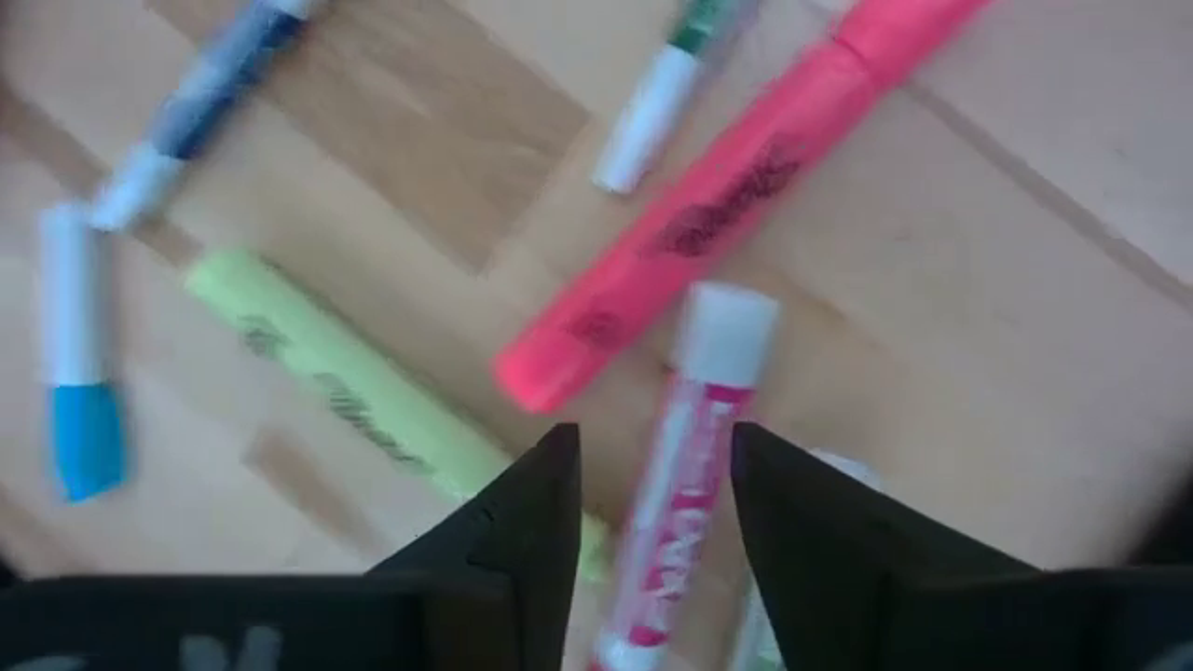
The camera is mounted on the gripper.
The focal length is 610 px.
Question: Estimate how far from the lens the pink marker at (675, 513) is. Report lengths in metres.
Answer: Close to 0.129 metres.

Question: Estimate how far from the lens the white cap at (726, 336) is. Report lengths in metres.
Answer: Close to 0.119 metres.

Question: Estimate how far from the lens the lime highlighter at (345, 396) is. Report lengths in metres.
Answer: Close to 0.140 metres.

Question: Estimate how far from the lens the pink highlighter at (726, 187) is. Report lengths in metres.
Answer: Close to 0.114 metres.

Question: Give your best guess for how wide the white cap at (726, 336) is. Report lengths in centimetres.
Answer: Approximately 1.8 centimetres.

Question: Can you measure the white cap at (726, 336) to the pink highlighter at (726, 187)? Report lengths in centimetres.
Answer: About 2.9 centimetres apart.

